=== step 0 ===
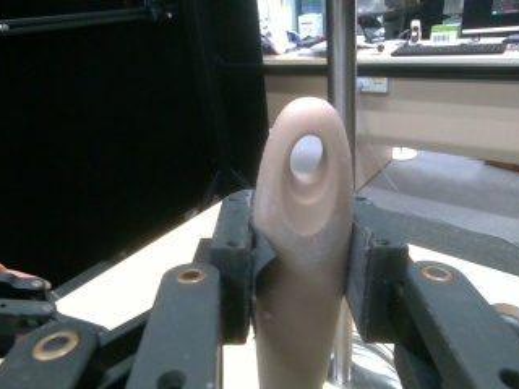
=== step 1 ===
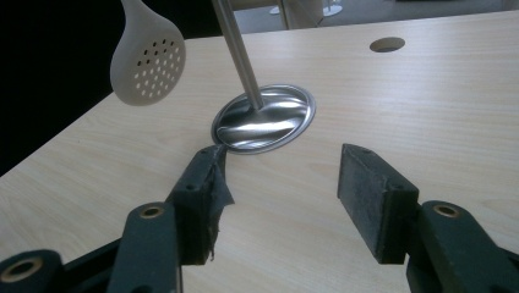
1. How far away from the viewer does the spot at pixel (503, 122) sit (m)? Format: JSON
{"answer_m": 0.25}
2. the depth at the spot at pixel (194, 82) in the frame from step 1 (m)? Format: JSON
{"answer_m": 0.51}
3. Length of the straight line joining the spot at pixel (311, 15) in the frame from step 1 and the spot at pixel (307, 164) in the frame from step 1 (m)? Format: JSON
{"answer_m": 1.93}
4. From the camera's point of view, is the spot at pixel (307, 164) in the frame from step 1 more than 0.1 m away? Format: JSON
{"answer": true}
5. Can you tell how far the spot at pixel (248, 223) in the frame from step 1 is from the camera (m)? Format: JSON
{"answer_m": 0.25}
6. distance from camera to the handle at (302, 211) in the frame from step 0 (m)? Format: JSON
{"answer_m": 0.08}
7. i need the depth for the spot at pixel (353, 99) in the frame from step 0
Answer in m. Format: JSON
{"answer_m": 0.22}
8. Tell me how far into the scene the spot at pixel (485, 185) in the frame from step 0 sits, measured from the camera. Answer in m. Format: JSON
{"answer_m": 1.90}
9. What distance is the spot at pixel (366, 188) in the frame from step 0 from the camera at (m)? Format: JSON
{"answer_m": 2.01}
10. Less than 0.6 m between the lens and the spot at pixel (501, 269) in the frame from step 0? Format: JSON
{"answer": false}
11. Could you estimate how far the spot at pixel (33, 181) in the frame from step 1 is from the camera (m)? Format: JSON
{"answer_m": 0.42}
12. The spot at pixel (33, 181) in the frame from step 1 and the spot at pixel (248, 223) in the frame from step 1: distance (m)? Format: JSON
{"answer_m": 0.39}
